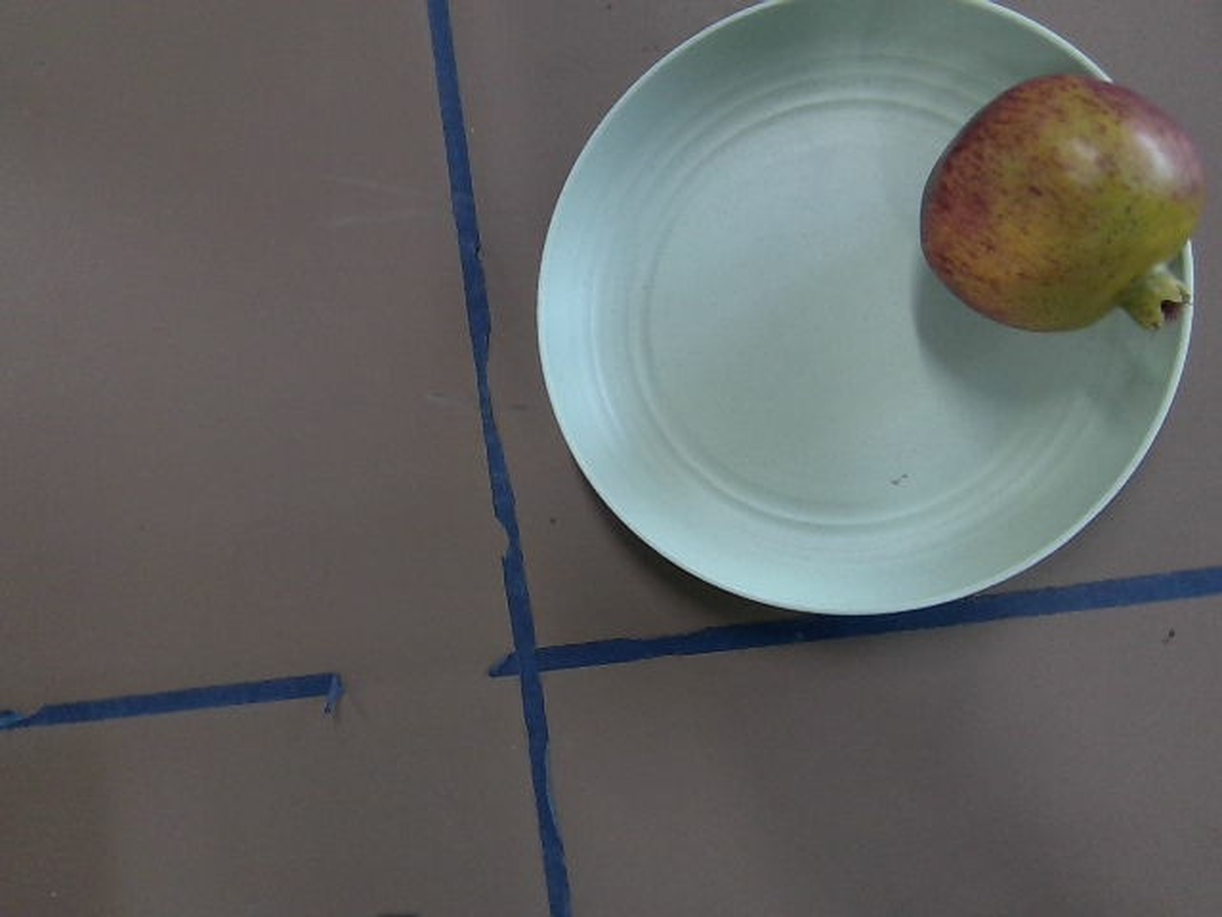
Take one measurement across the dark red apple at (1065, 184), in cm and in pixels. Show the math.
Actual span ≈ 7.7 cm
Opposite edges: (1046, 331), (1079, 77)
Span in pixels = √((1079 − 1046)² + (331 − 77)²) = 256 px
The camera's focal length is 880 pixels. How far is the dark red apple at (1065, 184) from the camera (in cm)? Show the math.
Distance from the camera = focal length × actual span ÷ span in pixels = 880 × 7.7 ÷ 256 = 26.5 cm
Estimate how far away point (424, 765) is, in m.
0.389
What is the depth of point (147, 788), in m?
0.425
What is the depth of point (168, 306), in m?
0.425
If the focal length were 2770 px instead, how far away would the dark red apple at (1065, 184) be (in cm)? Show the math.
Distance from the camera = focal length × actual span ÷ span in pixels = 2770 × 7.7 ÷ 256 = 83.3 cm
